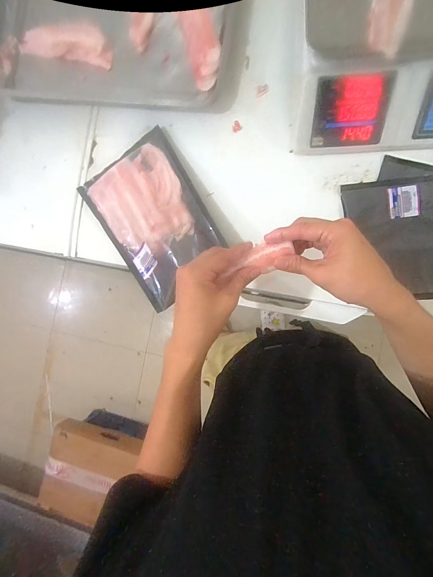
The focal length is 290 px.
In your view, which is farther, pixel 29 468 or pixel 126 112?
pixel 29 468

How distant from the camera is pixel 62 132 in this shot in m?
0.557

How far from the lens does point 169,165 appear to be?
0.523 m

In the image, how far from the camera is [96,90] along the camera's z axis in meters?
0.546

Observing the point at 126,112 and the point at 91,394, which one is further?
the point at 91,394

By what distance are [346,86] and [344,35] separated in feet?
0.202

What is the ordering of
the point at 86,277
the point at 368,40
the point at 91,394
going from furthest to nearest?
the point at 91,394 → the point at 86,277 → the point at 368,40

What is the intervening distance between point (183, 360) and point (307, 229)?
0.687 feet

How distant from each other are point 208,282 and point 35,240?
0.440 meters

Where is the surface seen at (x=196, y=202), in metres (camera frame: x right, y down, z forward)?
(-0.036, -0.152, 0.505)

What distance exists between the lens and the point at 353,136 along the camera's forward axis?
0.474 m

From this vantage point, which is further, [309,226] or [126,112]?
[126,112]

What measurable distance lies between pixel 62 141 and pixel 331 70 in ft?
1.620

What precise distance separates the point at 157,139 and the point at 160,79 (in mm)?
123

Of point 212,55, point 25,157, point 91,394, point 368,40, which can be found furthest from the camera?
point 91,394

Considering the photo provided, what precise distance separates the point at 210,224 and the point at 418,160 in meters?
0.363

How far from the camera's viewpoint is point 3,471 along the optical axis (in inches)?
63.93

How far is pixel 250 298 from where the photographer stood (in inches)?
51.92

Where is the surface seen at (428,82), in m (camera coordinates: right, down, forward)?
(0.314, -0.306, 0.424)

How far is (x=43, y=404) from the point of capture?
5.513ft

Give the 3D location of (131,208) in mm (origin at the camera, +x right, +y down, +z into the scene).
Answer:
(-155, -145, 518)

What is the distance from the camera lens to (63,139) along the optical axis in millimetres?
559

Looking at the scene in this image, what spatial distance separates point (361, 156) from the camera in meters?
0.487
